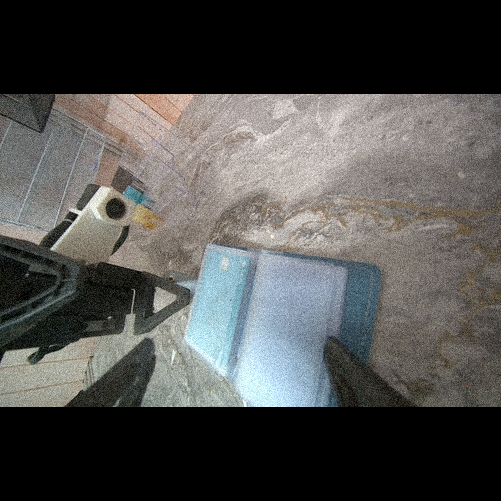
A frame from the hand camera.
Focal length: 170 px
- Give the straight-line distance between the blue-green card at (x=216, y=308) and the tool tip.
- 6.6 centimetres
